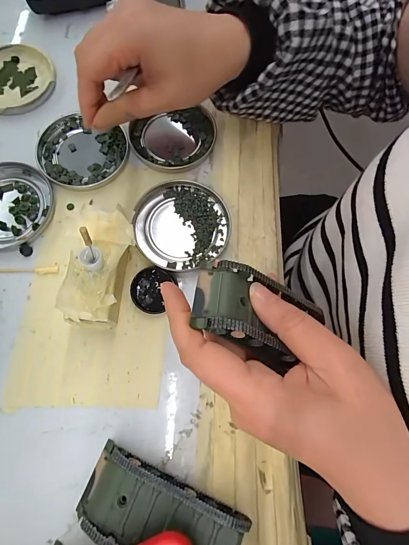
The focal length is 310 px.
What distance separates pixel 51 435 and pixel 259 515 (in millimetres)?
143

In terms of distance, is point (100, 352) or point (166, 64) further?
point (100, 352)

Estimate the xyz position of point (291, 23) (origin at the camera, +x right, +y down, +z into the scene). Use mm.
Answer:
(56, -161, 191)

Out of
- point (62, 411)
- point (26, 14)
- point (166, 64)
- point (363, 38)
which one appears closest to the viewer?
point (166, 64)

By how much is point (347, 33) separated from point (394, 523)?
0.325 m

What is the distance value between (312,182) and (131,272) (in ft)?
1.224

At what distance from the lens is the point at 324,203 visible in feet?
1.673

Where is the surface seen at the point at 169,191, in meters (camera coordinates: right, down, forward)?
(-0.032, -0.072, 0.264)

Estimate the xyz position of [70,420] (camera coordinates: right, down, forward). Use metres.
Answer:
(-0.092, 0.101, 0.214)

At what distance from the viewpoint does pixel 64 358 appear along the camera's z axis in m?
0.223

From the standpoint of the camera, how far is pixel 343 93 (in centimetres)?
28.0

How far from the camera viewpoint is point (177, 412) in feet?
0.728

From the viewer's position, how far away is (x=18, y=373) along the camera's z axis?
21.8 centimetres

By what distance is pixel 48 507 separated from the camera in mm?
203

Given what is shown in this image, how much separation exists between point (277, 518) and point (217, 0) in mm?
364

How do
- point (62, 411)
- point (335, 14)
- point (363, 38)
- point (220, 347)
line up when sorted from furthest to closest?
point (363, 38)
point (335, 14)
point (62, 411)
point (220, 347)

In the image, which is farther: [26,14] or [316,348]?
[26,14]

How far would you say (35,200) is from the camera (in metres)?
0.250

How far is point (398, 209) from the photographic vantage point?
18.4 centimetres

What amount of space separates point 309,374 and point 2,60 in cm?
38.6

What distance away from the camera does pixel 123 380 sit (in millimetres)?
223

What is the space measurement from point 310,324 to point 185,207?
14.0 centimetres

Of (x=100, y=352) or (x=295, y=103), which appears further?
(x=295, y=103)
